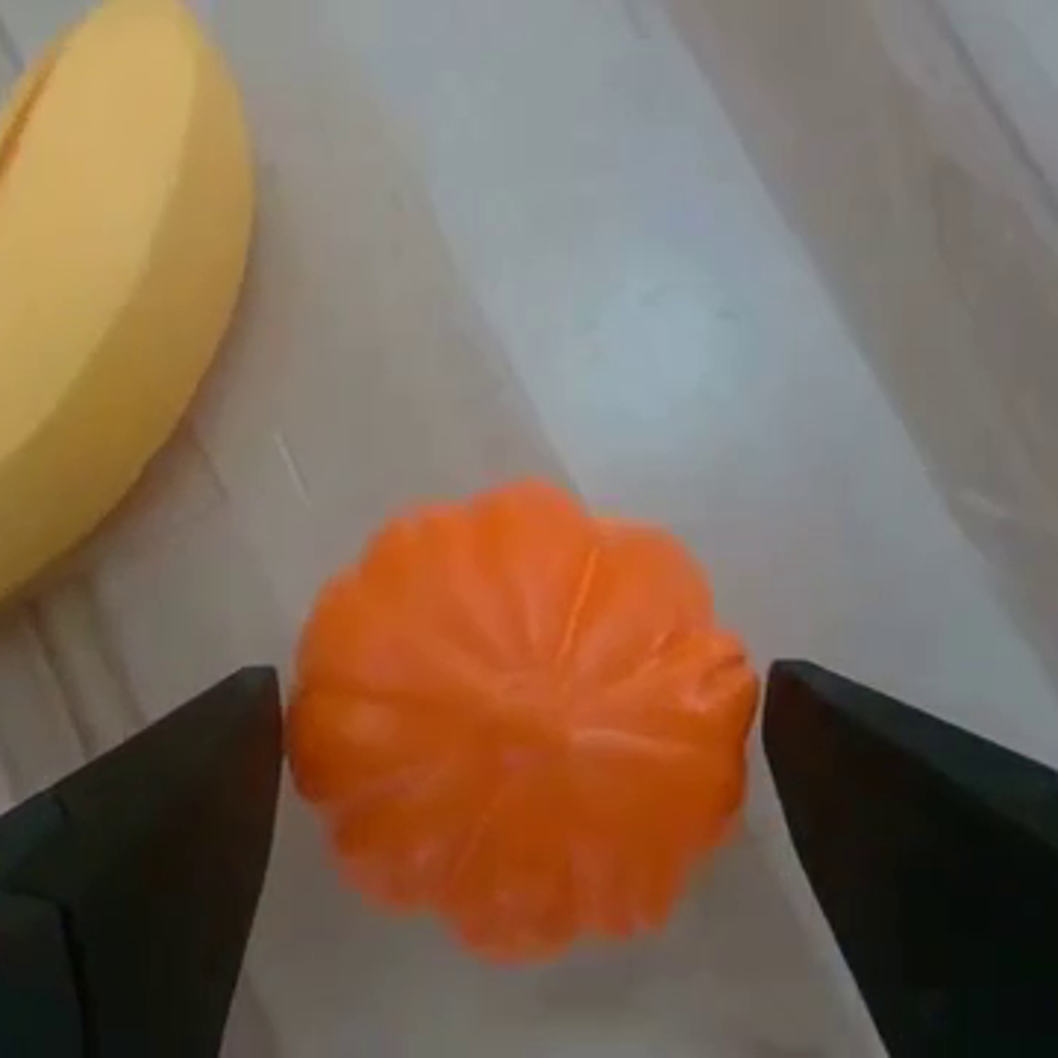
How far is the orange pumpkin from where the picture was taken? 9.4 centimeters
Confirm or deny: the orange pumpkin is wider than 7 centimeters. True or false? false
